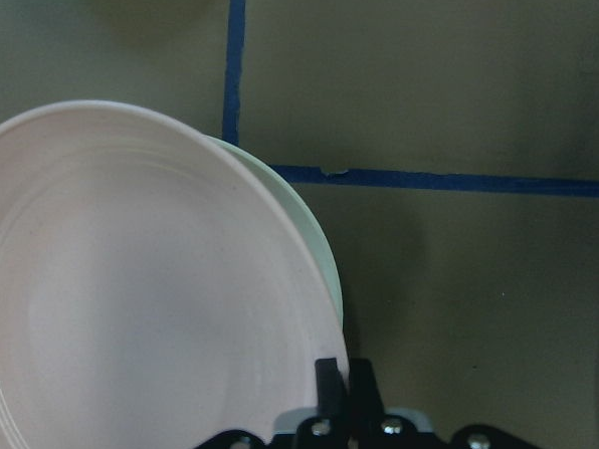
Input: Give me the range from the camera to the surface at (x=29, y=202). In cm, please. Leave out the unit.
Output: 19.0
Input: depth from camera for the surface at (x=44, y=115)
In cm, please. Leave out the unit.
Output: 17.1
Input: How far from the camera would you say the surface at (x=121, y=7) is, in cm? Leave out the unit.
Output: 27.5
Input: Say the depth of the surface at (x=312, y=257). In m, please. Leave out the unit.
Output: 0.174
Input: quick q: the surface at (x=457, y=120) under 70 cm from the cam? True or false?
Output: True
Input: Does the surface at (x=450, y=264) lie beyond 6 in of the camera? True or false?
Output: True
